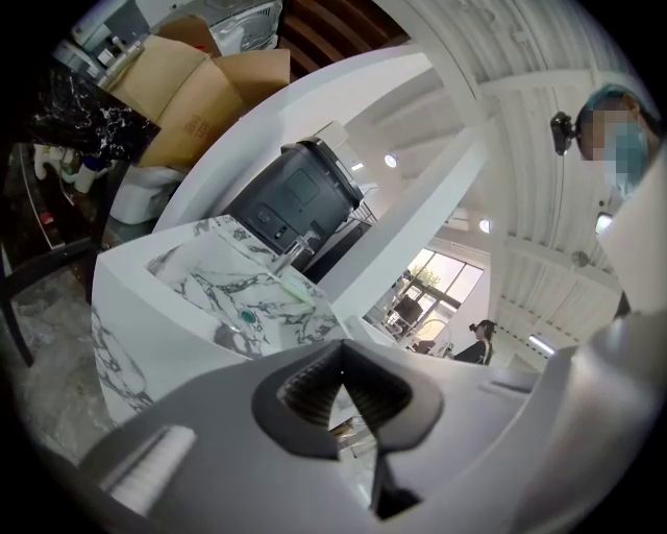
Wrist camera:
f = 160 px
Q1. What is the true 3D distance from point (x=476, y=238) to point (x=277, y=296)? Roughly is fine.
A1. roughly 6.8 metres

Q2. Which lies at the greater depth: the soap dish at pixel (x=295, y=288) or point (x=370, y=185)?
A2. point (x=370, y=185)

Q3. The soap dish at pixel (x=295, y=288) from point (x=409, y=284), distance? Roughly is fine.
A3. roughly 6.5 metres

